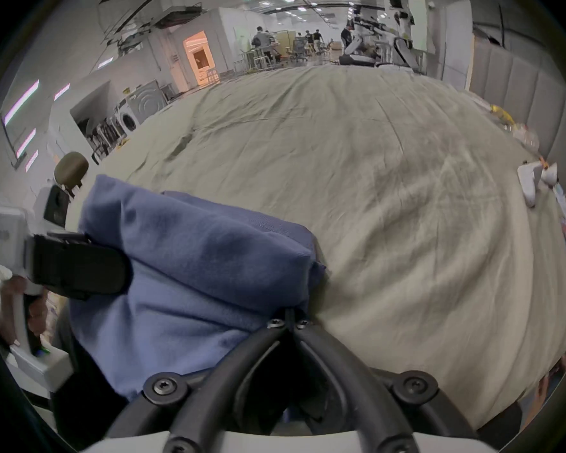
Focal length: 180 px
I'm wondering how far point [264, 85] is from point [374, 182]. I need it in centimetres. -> roughly 49.4 centimetres
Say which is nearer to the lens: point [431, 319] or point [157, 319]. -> point [431, 319]
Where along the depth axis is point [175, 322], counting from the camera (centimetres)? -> roughly 10.1 centimetres
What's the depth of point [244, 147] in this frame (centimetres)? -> roughly 21.4 centimetres
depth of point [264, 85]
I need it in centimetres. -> roughly 43.2 centimetres
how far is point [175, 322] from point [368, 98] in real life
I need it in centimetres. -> roughly 42.7 centimetres
